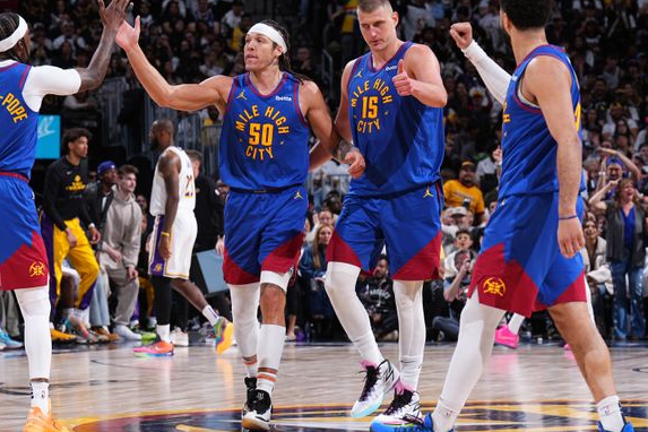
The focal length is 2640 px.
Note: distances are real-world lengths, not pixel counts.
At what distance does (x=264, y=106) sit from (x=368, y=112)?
1.76ft

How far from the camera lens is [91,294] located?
2814 cm

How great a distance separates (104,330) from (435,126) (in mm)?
15065

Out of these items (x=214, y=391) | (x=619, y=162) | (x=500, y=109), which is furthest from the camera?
(x=500, y=109)

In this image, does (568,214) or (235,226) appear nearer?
(568,214)

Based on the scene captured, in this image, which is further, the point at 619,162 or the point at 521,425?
the point at 619,162

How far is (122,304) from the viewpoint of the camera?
2930cm

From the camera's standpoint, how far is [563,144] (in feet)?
32.9

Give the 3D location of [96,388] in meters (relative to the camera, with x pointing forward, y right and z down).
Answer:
(17.71, -1.53, 1.16)

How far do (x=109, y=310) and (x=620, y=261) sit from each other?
6466 millimetres

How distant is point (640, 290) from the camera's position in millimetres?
27365

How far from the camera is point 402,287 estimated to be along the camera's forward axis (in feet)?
44.3

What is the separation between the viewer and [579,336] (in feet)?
34.3

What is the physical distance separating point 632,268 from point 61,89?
50.2 ft

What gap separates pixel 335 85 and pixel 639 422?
28.2 meters

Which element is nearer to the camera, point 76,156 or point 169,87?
point 169,87

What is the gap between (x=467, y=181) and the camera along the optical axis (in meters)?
31.1

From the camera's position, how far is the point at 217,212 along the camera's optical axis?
27.2 metres

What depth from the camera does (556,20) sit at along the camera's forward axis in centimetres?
4023

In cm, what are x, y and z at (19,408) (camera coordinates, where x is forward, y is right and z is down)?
(1533, -177, 112)

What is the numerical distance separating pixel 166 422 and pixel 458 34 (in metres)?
2.81

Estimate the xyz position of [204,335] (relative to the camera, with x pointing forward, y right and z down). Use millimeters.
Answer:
(29400, -1337, 1330)

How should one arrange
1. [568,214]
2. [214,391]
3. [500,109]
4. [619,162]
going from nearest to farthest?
[568,214] → [214,391] → [619,162] → [500,109]
